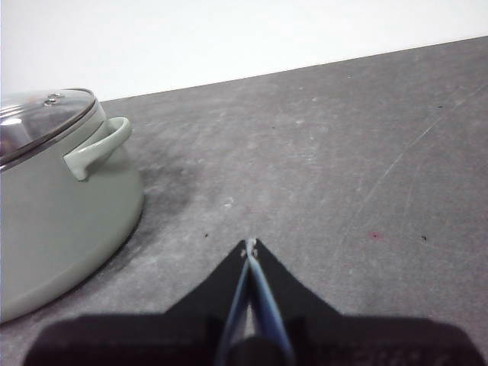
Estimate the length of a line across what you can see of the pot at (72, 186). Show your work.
Real size ≈ 20.4 cm
Edge pixels: (71, 89), (71, 287)
Apparent size = 287 - 89 = 198 px
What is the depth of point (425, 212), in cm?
30.1
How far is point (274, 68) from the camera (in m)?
0.76
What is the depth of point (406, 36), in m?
0.67
